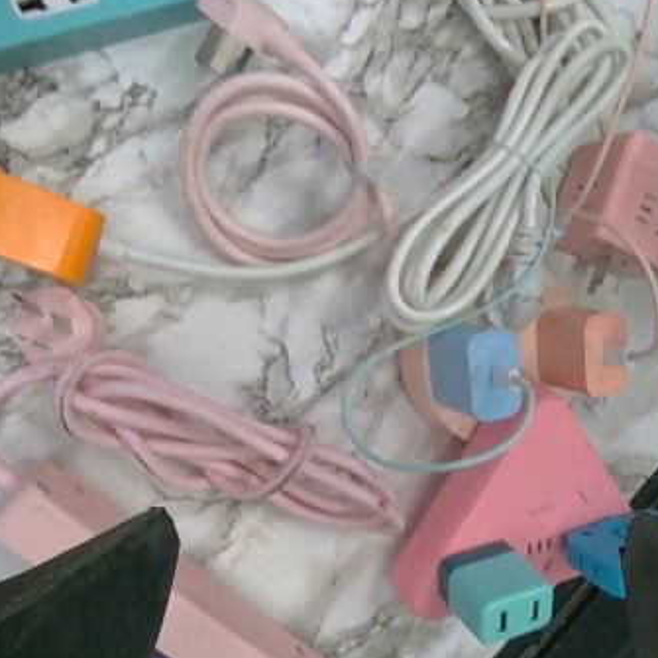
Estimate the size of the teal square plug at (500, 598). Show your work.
True size ≈ 4.9 cm
Endpoints: (484, 546), (512, 638)
Apparent size = √((512 − 484)² + (638 − 546)²) = 96 px
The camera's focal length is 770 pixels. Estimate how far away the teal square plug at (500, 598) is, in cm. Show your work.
Distance = focal length × true size / apparent size = 770 × 4.9 / 96 = 39.3 cm
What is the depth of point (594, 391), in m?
0.394
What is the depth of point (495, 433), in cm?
38.8
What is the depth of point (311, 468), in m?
0.362
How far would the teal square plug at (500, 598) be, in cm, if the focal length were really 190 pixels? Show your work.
Distance = focal length × true size / apparent size = 190 × 4.9 / 96 = 9.7 cm
